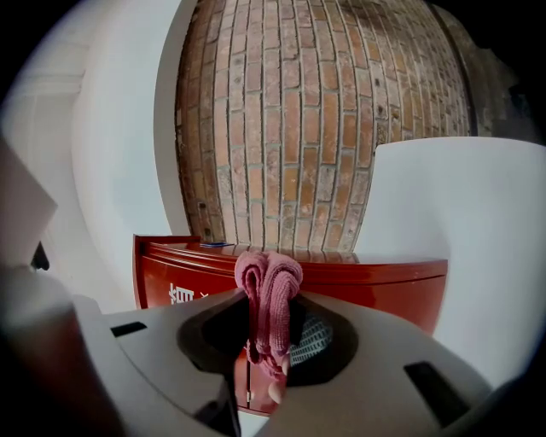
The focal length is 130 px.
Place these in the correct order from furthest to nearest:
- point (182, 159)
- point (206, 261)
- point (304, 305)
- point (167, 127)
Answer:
point (182, 159) → point (167, 127) → point (206, 261) → point (304, 305)

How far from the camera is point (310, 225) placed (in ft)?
1.507

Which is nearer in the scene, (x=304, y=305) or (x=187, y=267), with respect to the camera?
(x=304, y=305)

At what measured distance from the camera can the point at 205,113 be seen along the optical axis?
0.345m

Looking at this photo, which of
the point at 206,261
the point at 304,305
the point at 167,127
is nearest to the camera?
the point at 304,305

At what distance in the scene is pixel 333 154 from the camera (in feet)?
1.153

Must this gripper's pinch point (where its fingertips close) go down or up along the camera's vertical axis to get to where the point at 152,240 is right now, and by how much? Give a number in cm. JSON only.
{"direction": "up", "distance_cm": 2.4}

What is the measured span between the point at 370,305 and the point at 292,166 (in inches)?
15.55

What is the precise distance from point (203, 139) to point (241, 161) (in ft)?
0.565

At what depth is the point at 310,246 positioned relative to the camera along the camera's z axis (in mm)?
493

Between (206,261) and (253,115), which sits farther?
(253,115)

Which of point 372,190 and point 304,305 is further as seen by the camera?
point 372,190

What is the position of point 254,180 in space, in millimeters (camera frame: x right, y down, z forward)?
(-55, -149, 427)

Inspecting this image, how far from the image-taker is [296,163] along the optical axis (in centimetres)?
38.3

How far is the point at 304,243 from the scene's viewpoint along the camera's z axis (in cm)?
49.3

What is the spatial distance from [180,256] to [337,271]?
0.623 ft

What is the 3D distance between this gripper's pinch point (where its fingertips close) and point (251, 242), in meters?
0.433

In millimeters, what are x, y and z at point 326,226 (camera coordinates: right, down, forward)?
(205, 11, 450)

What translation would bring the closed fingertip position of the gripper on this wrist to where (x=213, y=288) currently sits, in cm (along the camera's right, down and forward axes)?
(-6.0, 2.3, 2.9)

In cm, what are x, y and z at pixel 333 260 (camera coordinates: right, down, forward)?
(22.8, 13.3, 42.6)

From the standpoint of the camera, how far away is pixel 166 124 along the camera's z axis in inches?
11.68

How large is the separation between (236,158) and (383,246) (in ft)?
1.757

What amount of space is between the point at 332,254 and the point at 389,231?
0.228 m

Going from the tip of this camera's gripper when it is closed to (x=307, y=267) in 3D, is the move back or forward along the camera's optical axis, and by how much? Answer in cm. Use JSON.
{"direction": "forward", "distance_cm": 2.0}

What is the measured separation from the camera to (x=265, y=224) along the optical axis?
48.8cm

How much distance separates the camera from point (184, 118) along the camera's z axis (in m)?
0.354

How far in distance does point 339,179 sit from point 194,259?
442 millimetres
